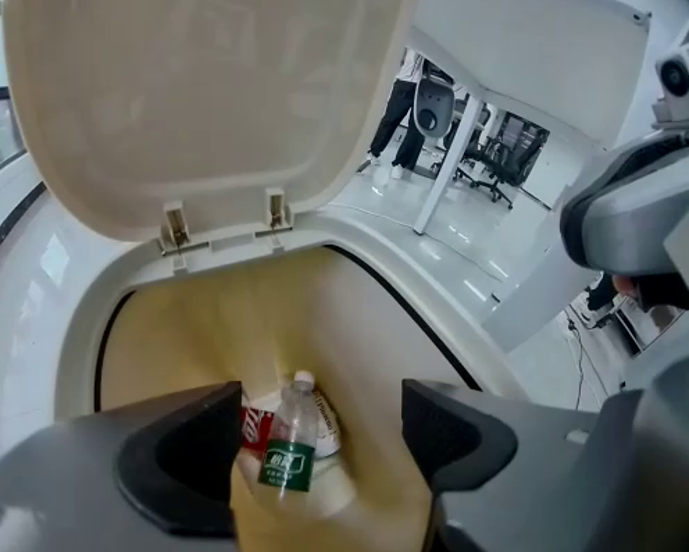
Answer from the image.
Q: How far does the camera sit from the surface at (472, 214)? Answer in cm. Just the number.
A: 163.5
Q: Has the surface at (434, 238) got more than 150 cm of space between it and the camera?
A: no
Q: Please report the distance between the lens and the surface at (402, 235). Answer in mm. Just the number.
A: 1031
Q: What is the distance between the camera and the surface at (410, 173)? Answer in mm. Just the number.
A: 2168
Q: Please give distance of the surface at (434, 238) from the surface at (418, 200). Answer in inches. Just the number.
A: 21.8
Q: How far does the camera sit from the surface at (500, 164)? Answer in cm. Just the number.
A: 241.0
